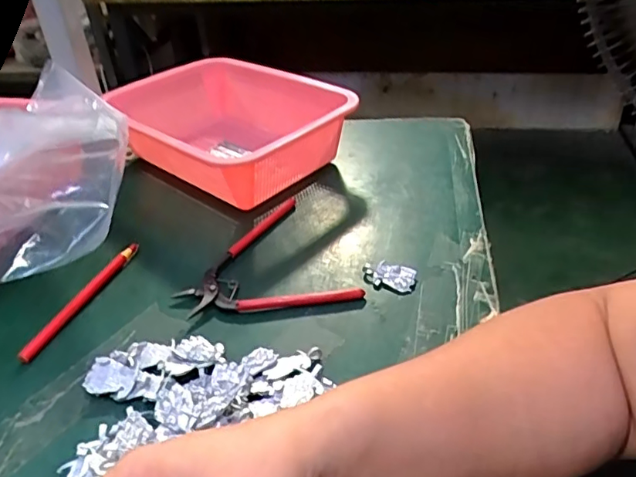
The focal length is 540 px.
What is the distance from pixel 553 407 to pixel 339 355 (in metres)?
0.152

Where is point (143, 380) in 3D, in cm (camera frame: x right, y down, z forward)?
(-11.8, 9.7, 36.8)

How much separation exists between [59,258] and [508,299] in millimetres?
1488

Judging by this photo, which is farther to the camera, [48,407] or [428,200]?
[428,200]

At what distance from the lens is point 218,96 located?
2.269ft

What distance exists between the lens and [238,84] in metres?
0.675

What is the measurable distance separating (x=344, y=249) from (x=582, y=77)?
230.3 cm

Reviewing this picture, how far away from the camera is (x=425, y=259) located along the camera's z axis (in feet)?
1.523

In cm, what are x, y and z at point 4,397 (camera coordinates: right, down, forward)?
(-21.7, 11.0, 37.5)

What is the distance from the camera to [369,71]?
204.5 centimetres

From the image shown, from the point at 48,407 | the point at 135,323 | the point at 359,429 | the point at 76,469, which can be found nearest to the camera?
the point at 359,429

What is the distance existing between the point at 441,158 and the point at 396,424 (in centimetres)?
40.3

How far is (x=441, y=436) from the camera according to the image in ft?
0.818

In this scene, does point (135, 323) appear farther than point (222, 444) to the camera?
Yes

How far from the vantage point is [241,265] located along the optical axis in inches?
18.53

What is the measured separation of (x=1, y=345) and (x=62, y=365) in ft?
0.195

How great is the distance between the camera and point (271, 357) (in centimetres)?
37.5

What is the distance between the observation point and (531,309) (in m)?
0.317

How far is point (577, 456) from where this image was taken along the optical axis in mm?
274

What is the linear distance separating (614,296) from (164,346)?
0.982ft

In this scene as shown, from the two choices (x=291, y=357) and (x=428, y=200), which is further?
(x=428, y=200)

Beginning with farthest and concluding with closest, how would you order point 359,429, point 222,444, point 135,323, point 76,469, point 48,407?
point 135,323 → point 48,407 → point 76,469 → point 359,429 → point 222,444

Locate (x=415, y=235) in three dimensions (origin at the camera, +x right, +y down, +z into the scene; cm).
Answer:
(8.9, -0.3, 49.2)
